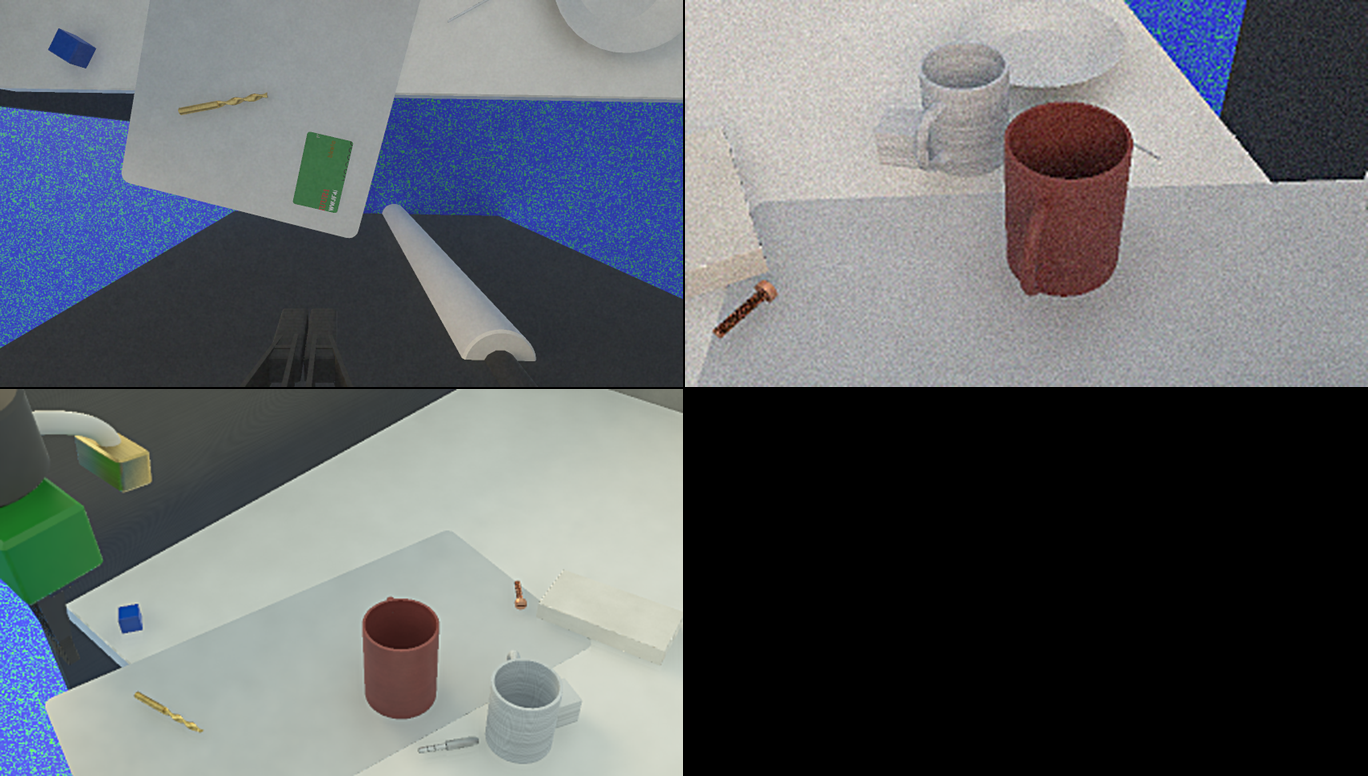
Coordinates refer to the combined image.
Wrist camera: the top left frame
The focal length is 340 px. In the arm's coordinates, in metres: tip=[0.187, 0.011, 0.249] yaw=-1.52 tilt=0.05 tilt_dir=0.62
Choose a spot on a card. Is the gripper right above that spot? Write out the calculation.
Card: pixel (322, 172)
Where the gripper would land: (333, 204)
Gap right in the image: about -0.012 m
Gap up in the image: about 0.038 m
Image right, in the arm's axes = (cos(yaw), sin(yaw)) = (cos(-1.52), sin(-1.52)) = (0.051, -0.999)
Image up, in the arm's axes = (-sin(yaw), cos(yaw)) = (0.999, 0.051)
Move = gap right * image right + gap up * image up = -0.012 * (0.051, -0.999) + 0.038 * (0.999, 0.051) = (0.037, 0.014) m
New position = tip + move = (0.187, 0.011) + (0.037, 0.014) = (0.224, 0.025) m
Length of the move = sqrt(0.037^2 + 0.014^2) = 0.040 m
Lined up (within 0.02 m)? 0.040 >= 0.02, so no
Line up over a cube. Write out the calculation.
Cube: pixel (71, 48)
Where the gripper would land: (333, 204)
Gap right in the image: about -0.273 m
Gap up in the image: about 0.167 m
Image right, in the arm's axes = (cos(yaw), sin(yaw)) = (cos(-1.52), sin(-1.52)) = (0.051, -0.999)
Image up, in the arm's axes = (-sin(yaw), cos(yaw)) = (0.999, 0.051)
Move = gap right * image right + gap up * image up = -0.273 * (0.051, -0.999) + 0.167 * (0.999, 0.051) = (0.153, 0.281) m
New position = tip + move = (0.187, 0.011) + (0.153, 0.281) = (0.340, 0.292) m
Length of the move = sqrt(0.153^2 + 0.281^2) = 0.320 m
Lined up to begin with (within 0.02 m)? 0.320 >= 0.02, so no
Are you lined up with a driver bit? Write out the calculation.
Driver bit: pixel (466, 10)
Where the gripper would land: (333, 204)
Gap right in the image: about 0.144 m
Gap up in the image: about 0.214 m
Image right, in the arm's axes = (cos(yaw), sin(yaw)) = (cos(-1.52), sin(-1.52)) = (0.051, -0.999)
Image up, in the arm's axes = (-sin(yaw), cos(yaw)) = (0.999, 0.051)
Move = gap right * image right + gap up * image up = 0.144 * (0.051, -0.999) + 0.214 * (0.999, 0.051) = (0.221, -0.133) m
New position = tip + move = (0.187, 0.011) + (0.221, -0.133) = (0.408, -0.122) m
Length of the move = sqrt(0.221^2 + (-0.133)^2) = 0.258 m
Lined up (within 0.02 m)? 0.258 >= 0.02, so no
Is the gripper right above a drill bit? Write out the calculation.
Drill bit: pixel (219, 104)
Where the gripper would land: (333, 204)
Gap right in the image: about -0.127 m
Gap up in the image: about 0.114 m
Image right, in the arm's axes = (cos(yaw), sin(yaw)) = (cos(-1.52), sin(-1.52)) = (0.051, -0.999)
Image up, in the arm's axes = (-sin(yaw), cos(yaw)) = (0.999, 0.051)
Move = gap right * image right + gap up * image up = -0.127 * (0.051, -0.999) + 0.114 * (0.999, 0.051) = (0.107, 0.133) m
New position = tip + move = (0.187, 0.011) + (0.107, 0.133) = (0.294, 0.144) m
Length of the move = sqrt(0.107^2 + 0.133^2) = 0.171 m
Lined up (within 0.02 m)? 0.171 >= 0.02, so no
